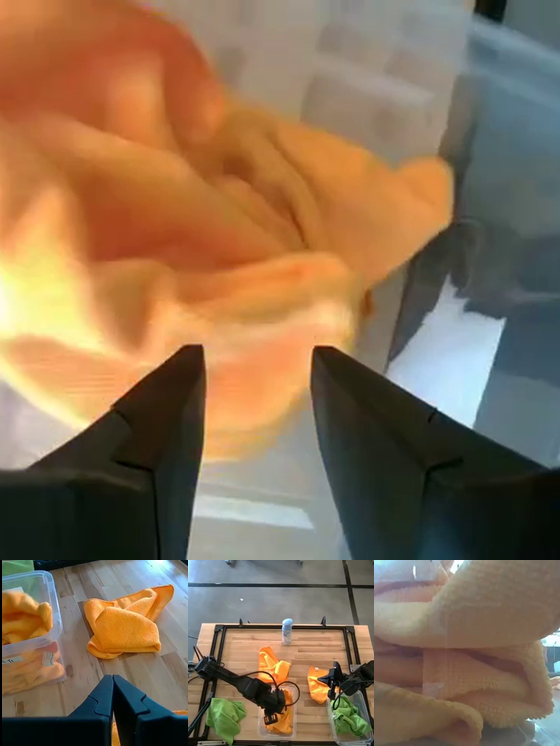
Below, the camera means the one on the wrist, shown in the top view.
How far laterally do the gripper fingers have to travel to be aligned with the crumpled orange towel at (137,234)?
[a] right 3 cm
[b] left 3 cm
Answer: b
Along the direction of approach, how far does the crumpled orange towel at (137,234) lie ahead of the tips?
[a] 3 cm
[b] 9 cm
[c] 5 cm
[d] 1 cm
Answer: c
Does the robot need to move its hand up or down, as its camera sees things, to point at the crumpled orange towel at (137,234)?
[a] down
[b] up
Answer: b
